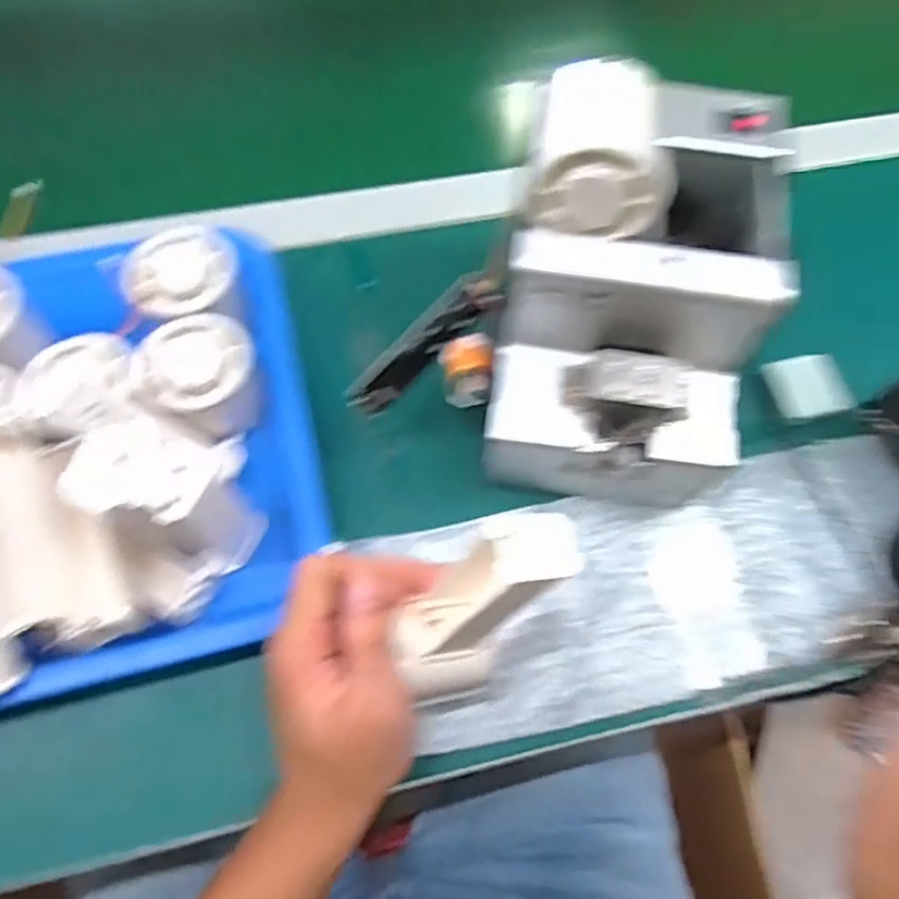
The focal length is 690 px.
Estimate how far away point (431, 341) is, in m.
0.359
